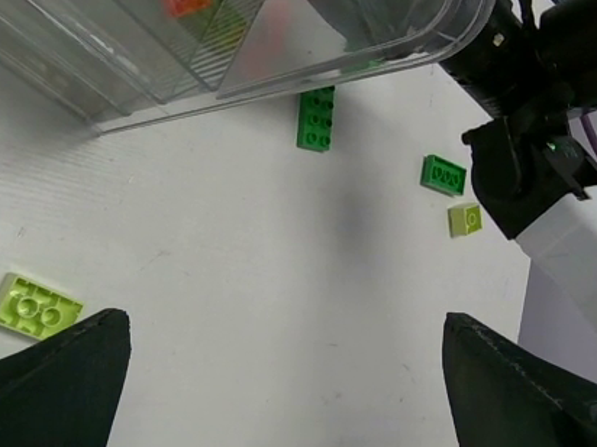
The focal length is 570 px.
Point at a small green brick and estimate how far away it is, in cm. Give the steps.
Location: (26, 308)
Endpoints: (24, 333), (44, 288)
Size in the image = √((44 − 24)² + (333 − 288)²) = 49 px
Real size ≈ 3.1 cm
Distance = focal length × real size ÷ size in the image = 570 × 3.1 ÷ 49 = 36.1 cm
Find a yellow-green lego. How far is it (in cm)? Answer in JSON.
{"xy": [467, 214], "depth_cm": 65.4}
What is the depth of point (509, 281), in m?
0.756
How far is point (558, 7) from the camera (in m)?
0.356
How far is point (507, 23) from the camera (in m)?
0.361
